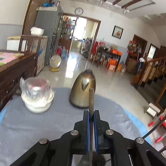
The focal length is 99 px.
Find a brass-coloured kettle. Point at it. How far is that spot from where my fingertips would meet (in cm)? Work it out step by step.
Where the fingertips would meet: at (89, 113), depth ≈ 13.1 cm
Brass-coloured kettle: at (83, 90), depth ≈ 53.6 cm
Forward = object depth - fingertip depth = 53.6 - 13.1 = 40.5 cm
Right of the fingertips ≈ -3.2 cm
Down from the fingertips ≈ -2.1 cm
Straight-line distance = √(forward² + right² + down²) = √(40.5² + (-3.2)² + (-2.1)²) = 40.7 cm
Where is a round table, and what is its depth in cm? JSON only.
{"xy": [13, 132], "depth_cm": 30.5}
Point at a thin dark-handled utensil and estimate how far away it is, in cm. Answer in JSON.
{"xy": [91, 96], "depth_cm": 12.3}
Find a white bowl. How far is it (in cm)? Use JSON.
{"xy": [36, 106], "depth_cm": 41.3}
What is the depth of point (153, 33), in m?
3.896
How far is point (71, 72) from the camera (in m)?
2.701
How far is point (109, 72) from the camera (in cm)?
373.6
